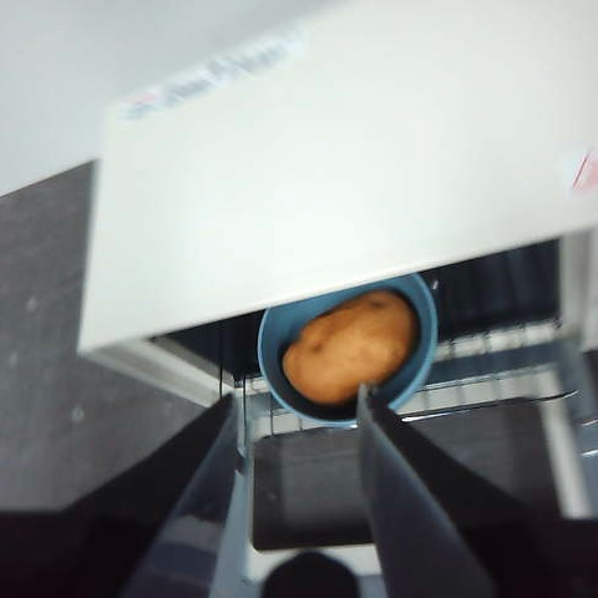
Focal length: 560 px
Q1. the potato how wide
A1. 53 mm

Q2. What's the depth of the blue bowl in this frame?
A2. 379 mm

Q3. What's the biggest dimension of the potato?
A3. 91 mm

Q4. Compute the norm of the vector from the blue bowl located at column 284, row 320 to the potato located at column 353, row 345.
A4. 57 mm

